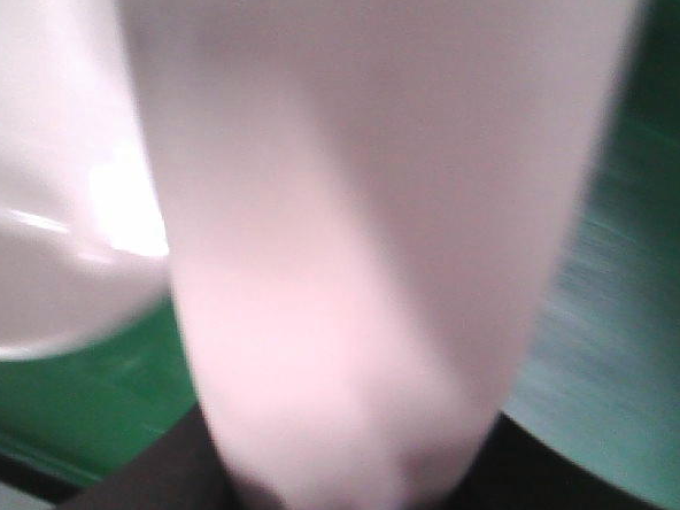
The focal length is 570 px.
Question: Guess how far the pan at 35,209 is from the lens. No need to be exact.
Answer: 163 mm

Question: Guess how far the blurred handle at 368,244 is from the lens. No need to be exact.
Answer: 64 mm

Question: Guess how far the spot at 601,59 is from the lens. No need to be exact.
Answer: 125 mm

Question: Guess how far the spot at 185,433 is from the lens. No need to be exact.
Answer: 85 mm

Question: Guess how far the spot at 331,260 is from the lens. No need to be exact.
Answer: 64 mm

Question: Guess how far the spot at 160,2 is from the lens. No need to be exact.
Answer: 70 mm

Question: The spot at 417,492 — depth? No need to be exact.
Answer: 66 mm

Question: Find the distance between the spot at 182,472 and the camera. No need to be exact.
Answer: 74 mm

